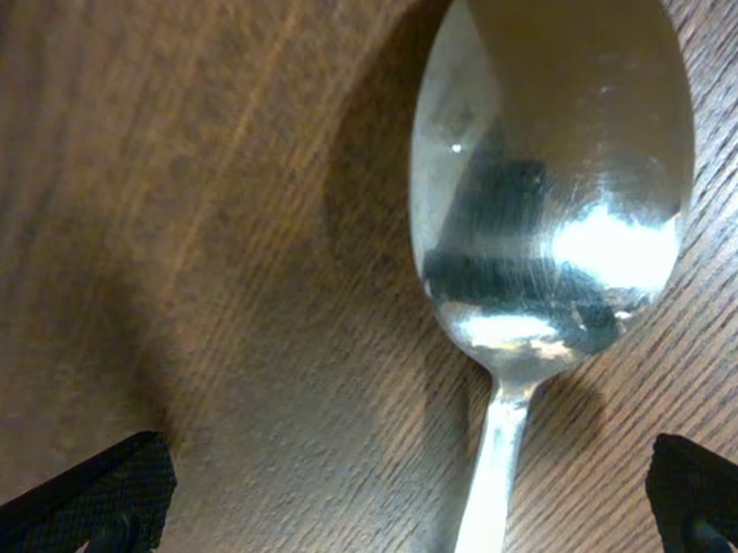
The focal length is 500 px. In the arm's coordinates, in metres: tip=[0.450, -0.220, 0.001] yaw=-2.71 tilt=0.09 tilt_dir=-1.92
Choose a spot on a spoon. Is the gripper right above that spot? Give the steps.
Spoon: pixel (551, 186)
Spot straight below the gripper: (401, 433)
Gap right in the picture ≈ 0.021 m
Gap up in the picture ≈ 0.053 m
Picture right, in the arm's axes = (cos(yaw), sin(yaw)) = (cos(-2.71), sin(-2.71)) = (-0.908, -0.418)
Picture up, in the arm's axes = (-sin(yaw), cos(yaw)) = (0.418, -0.908)
Move = gap right * picture right + gap up * picture up = 0.021 * (-0.908, -0.418) + 0.053 * (0.418, -0.908) = (0.003, -0.057) m
New position = tip + move = (0.450, -0.220) + (0.003, -0.057) = (0.453, -0.277) m
Length of the move = sqrt(0.003^2 + (-0.057)^2) = 0.057 m
Lined up (within 0.02 m)? 0.057 >= 0.02, so no
